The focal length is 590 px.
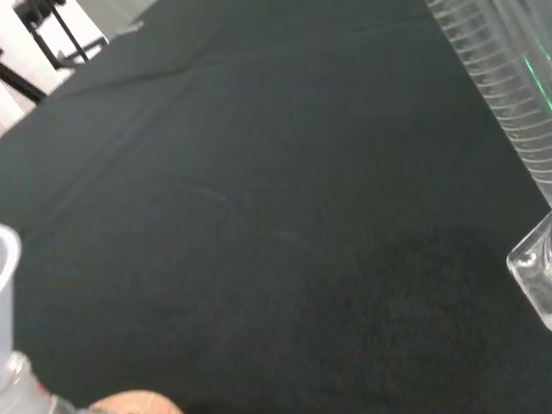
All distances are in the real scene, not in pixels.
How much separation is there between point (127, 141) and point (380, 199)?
299mm

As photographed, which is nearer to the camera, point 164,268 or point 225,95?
point 164,268

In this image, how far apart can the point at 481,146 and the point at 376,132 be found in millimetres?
77

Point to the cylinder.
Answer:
[520, 96]

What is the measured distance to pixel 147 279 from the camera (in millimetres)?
367

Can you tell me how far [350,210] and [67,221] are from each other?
0.815 ft

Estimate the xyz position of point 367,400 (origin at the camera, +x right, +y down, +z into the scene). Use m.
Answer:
(0.037, 0.078, 0.237)

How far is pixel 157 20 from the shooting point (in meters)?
0.84

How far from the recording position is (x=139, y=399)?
24.4 centimetres

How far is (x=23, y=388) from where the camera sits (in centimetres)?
19.0

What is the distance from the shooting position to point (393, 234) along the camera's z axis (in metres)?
0.31

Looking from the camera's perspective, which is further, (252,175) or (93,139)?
(93,139)

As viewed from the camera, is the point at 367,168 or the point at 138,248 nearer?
the point at 367,168

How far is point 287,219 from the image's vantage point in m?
0.35

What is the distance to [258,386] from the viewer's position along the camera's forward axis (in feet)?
0.87

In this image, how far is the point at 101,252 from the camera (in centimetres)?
41.5

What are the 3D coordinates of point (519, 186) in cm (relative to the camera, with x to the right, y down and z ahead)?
(12.2, -1.0, 29.5)

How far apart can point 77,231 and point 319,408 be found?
276mm
